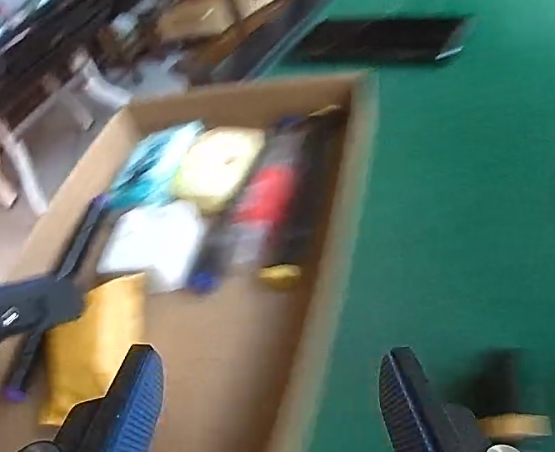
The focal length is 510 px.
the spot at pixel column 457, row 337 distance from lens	8.4 inches
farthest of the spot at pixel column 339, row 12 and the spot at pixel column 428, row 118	The spot at pixel column 339, row 12
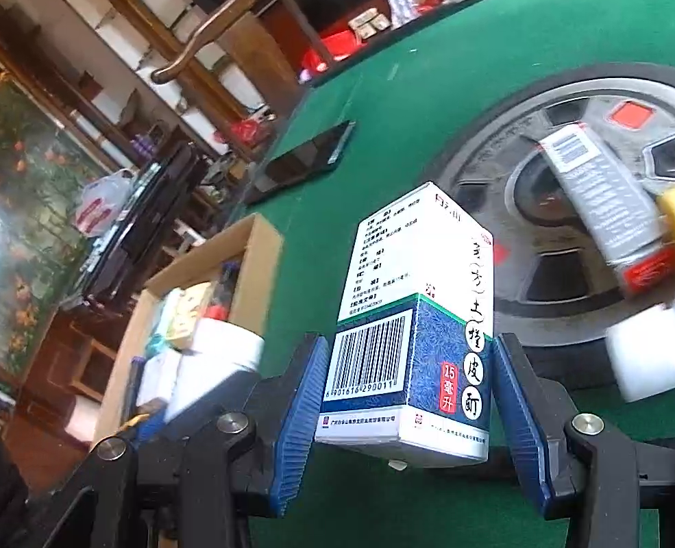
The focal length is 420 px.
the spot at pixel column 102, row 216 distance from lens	67.6 inches
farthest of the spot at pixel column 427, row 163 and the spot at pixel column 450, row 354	The spot at pixel column 427, row 163
